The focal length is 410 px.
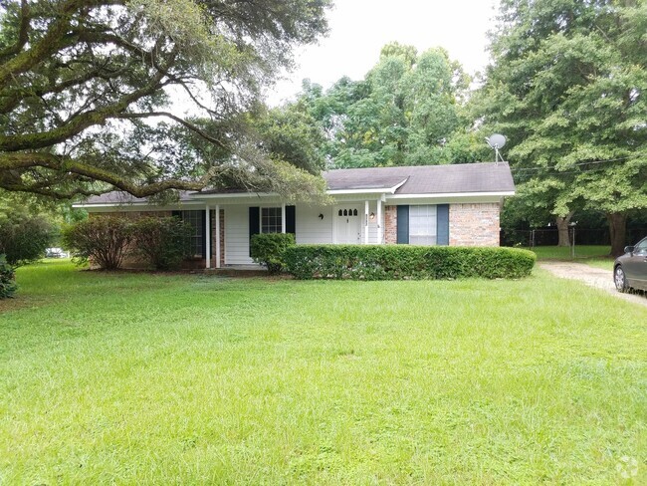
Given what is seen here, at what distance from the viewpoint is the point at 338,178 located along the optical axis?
16.4 m

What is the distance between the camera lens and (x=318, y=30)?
1018 cm

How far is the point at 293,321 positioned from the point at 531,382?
3455mm

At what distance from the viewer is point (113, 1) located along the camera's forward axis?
776 centimetres

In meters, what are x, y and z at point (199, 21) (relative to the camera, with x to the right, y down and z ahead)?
(-2.10, -3.76, 6.99)

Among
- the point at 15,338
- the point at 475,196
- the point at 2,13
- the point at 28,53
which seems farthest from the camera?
the point at 475,196

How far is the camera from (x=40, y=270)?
1642 cm

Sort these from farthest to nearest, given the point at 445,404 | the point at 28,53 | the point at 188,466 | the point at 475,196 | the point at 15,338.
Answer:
the point at 475,196
the point at 28,53
the point at 15,338
the point at 445,404
the point at 188,466

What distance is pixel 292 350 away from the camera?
4.61 metres

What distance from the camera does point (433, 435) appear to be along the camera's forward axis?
8.70ft

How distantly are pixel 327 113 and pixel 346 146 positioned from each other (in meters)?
2.84

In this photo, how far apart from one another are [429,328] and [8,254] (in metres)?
19.8

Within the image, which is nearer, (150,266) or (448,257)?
(448,257)

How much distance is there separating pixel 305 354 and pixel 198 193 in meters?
12.1

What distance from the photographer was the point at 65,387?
141 inches

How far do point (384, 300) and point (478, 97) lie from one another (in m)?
18.1

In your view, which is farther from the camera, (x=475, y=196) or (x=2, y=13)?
(x=475, y=196)

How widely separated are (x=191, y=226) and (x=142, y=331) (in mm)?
10333

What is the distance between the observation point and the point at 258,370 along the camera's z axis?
12.8 ft

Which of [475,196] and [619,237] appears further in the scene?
[619,237]

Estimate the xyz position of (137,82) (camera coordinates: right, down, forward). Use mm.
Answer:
(-4727, -4093, 10484)

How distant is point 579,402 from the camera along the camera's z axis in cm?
313

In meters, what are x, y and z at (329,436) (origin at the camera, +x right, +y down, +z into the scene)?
(0.04, 1.25, 2.65)
